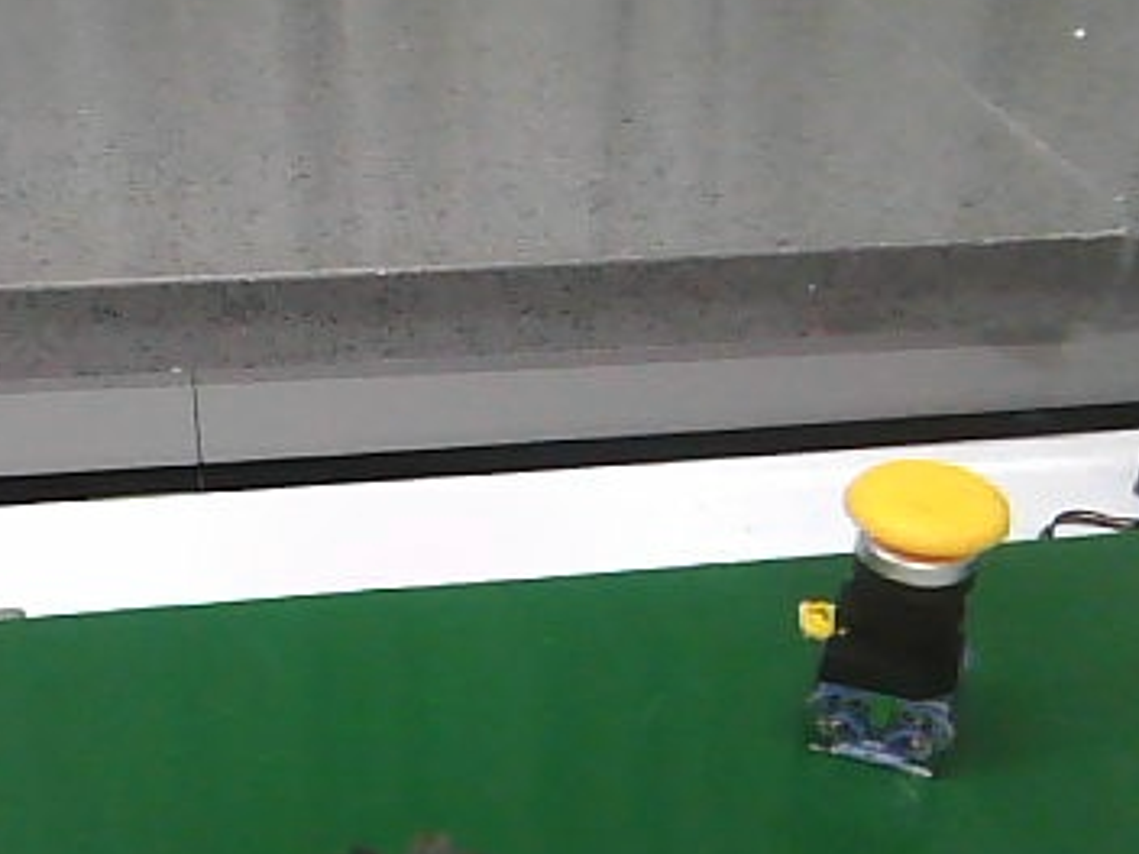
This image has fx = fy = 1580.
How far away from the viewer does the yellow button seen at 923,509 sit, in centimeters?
37.9cm.

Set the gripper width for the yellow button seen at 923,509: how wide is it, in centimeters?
3.7cm.

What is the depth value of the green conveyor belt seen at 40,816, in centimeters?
40.0cm.

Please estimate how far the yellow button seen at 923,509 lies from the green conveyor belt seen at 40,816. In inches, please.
9.0in.

